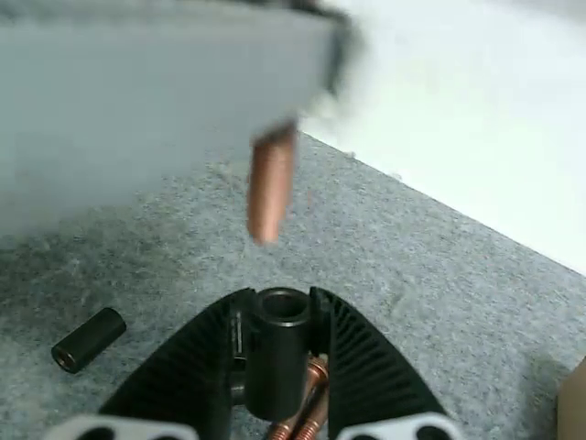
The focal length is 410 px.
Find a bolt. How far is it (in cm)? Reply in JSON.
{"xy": [272, 188], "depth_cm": 9.6}
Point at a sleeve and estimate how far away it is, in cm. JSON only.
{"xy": [276, 344], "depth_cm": 11.4}
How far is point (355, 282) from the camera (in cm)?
32.2
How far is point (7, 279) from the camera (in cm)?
25.0
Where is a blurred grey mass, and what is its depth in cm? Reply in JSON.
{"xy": [166, 82], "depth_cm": 4.6}
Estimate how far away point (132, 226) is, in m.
0.312
